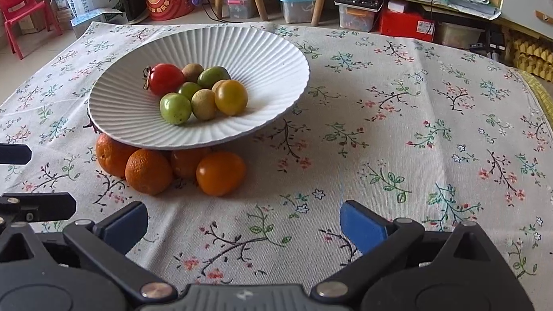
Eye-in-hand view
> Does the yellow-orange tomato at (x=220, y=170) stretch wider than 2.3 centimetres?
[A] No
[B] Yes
B
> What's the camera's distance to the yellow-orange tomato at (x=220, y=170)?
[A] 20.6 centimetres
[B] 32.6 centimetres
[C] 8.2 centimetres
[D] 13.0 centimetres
A
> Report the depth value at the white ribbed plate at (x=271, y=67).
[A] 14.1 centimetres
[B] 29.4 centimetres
B
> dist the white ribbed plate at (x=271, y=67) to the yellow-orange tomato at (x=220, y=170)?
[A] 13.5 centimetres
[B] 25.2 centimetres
A
